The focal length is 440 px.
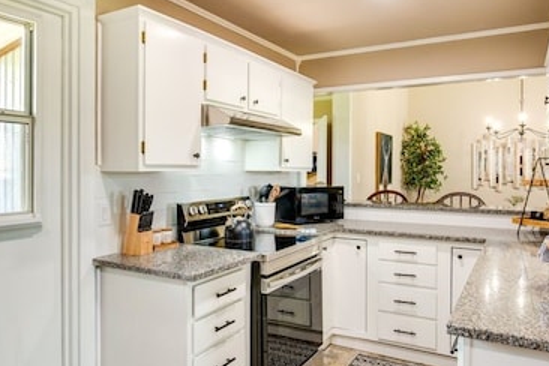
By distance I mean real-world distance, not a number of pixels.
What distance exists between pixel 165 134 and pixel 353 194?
105 inches

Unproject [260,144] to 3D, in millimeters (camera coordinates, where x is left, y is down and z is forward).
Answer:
(112, -303, 3455)

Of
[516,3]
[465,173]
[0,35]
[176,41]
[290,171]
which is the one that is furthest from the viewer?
[465,173]

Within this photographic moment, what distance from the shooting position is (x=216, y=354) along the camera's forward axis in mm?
2126

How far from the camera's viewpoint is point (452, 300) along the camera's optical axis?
120 inches

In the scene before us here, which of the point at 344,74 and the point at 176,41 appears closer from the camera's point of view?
the point at 176,41

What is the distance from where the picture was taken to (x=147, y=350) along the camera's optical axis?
2.08 meters

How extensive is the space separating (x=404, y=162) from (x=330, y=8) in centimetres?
403

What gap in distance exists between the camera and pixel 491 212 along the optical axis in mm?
3472

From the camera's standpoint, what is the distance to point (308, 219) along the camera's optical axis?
144 inches

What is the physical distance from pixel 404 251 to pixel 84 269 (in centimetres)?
210

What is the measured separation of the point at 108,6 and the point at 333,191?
2.24 meters

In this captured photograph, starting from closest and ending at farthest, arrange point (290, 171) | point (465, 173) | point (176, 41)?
1. point (176, 41)
2. point (290, 171)
3. point (465, 173)

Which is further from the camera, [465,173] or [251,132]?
[465,173]

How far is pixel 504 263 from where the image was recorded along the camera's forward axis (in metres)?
2.14

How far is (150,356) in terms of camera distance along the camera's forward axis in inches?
81.3

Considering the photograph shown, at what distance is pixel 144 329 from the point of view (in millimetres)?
2085

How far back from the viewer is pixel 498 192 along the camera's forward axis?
6426 millimetres

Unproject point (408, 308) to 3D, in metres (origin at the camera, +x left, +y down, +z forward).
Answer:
(-0.94, 0.88, 3.16)

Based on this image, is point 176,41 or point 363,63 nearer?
point 176,41

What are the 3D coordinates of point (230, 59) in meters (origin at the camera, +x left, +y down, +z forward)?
(0.28, -0.78, 2.74)

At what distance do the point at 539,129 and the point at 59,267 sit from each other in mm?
6366

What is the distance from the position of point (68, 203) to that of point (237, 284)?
91cm
